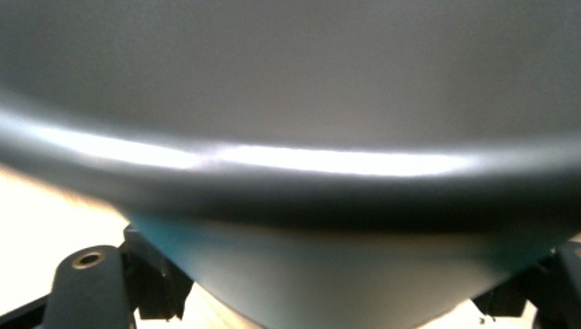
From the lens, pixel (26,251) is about 18.6cm away.
